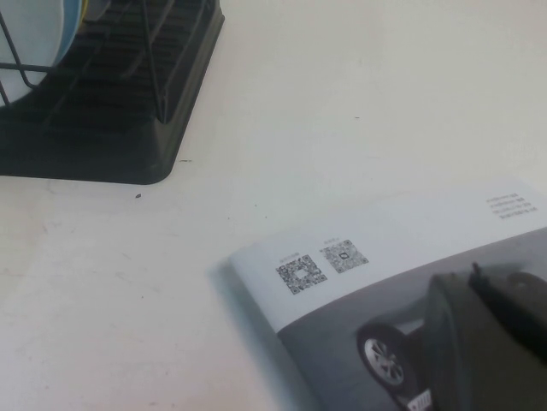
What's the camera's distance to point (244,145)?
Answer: 38.1cm
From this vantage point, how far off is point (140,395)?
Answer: 23.2cm
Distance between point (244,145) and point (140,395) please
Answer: 20.2cm
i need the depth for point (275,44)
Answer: 51.5cm
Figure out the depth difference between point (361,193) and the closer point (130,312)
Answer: 7.4cm
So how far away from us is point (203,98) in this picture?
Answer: 43.2cm
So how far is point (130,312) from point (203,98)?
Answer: 22.2cm
